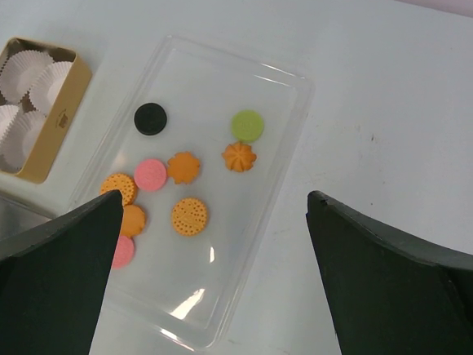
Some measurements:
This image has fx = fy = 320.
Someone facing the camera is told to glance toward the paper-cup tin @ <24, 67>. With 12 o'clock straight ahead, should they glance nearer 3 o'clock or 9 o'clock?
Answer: 3 o'clock
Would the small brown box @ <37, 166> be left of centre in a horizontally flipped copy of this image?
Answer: no
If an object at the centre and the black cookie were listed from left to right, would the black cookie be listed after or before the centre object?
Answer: before
